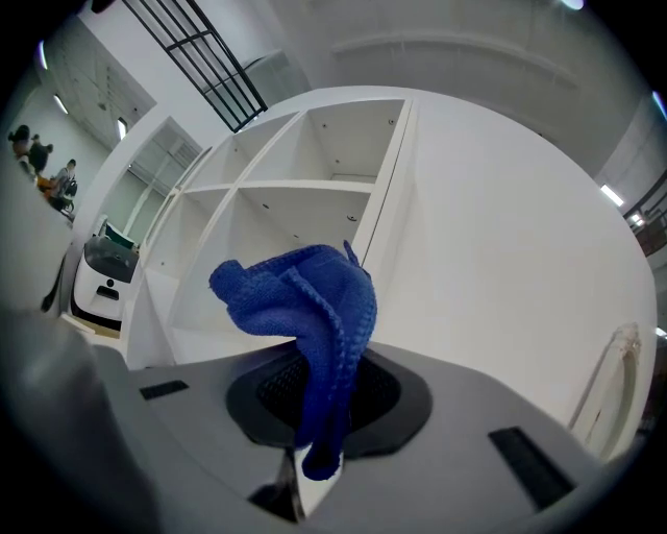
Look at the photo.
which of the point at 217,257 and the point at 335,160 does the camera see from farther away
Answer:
The point at 335,160 is more distant.
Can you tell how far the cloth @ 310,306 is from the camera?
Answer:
It's about 8.0 centimetres away.
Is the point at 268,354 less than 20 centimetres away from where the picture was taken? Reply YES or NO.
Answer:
YES.
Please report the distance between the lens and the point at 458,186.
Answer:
I'd estimate 34.7 centimetres.
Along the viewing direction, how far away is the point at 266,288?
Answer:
Roughly 8.8 centimetres.
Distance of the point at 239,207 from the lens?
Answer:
Roughly 27.4 centimetres from the viewpoint.
